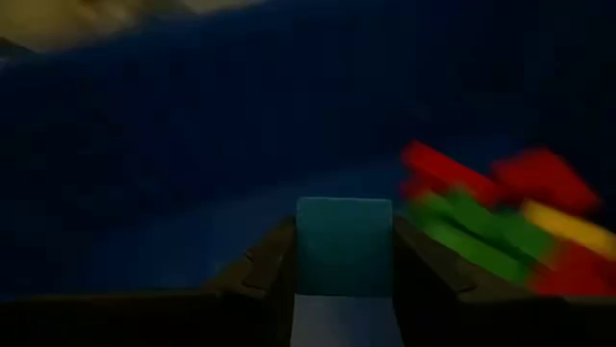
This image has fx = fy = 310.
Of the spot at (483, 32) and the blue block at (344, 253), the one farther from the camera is the spot at (483, 32).
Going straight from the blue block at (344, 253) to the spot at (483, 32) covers 10 in.
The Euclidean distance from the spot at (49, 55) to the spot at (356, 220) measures 9 in.
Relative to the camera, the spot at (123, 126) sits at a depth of 10 in.
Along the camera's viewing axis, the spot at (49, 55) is 8 in out.
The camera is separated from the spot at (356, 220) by 4 in.
